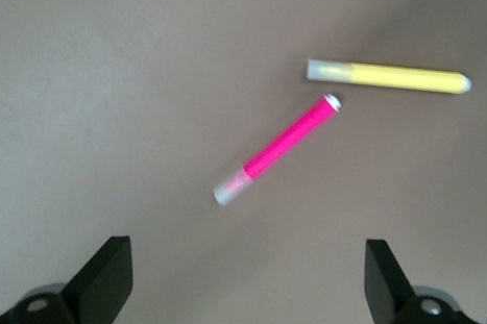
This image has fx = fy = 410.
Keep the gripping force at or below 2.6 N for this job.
What distance separates the magenta pen at (278, 151) from the camera, in millimetres?
Answer: 347 mm
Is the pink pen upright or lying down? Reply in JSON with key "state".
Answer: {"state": "lying down"}
What is the projected distance from the fingertips to the yellow pen at (389, 75) along the approach direction, in millimetres?
Answer: 171 mm
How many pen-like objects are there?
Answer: Two pen-like objects
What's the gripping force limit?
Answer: 2.6 N
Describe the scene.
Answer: A bright pink pen-like object and a yellow one lie on a plain grey-beige surface, each with a pale section at one end. Two black gripper fingers show at the bottom corners, and neither is touching the objects.
